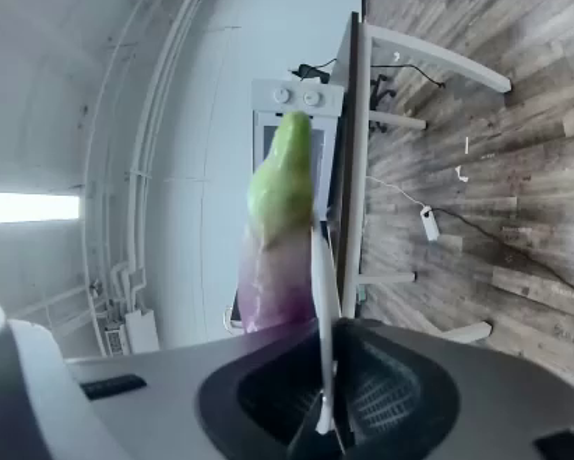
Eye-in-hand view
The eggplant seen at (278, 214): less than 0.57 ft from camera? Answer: Yes
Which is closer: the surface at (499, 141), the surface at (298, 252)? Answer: The surface at (298, 252)
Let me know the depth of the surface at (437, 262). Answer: 3.5 ft
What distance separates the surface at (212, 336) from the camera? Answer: 9.7 ft
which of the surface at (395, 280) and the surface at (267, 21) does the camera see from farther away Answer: The surface at (267, 21)
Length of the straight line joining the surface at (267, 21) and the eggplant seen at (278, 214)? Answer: 12.7 ft
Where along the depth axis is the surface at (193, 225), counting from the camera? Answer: 9.2 ft
